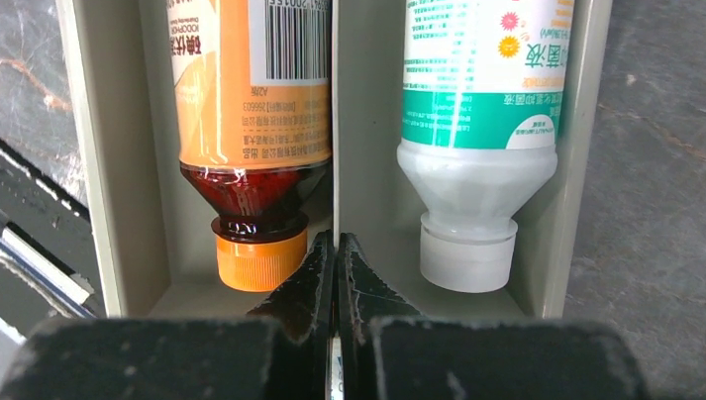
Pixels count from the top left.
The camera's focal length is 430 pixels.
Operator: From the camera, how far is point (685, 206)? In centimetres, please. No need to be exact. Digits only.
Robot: 17
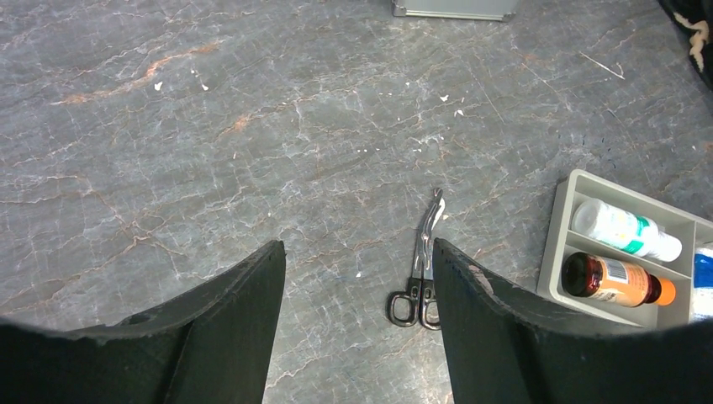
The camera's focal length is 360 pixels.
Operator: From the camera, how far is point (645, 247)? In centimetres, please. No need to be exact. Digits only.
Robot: 36
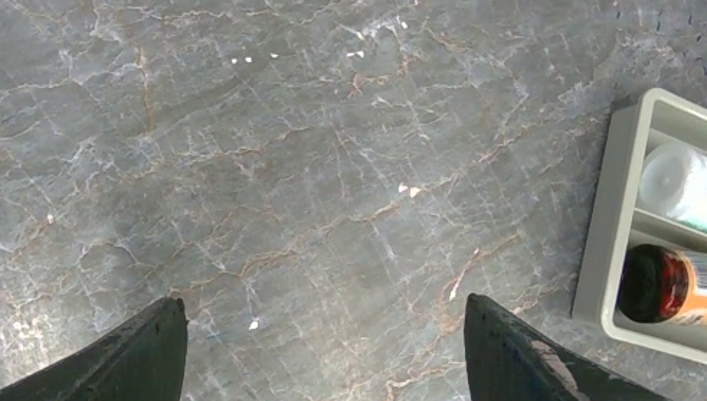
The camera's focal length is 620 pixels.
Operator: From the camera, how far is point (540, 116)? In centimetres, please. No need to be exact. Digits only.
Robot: 37
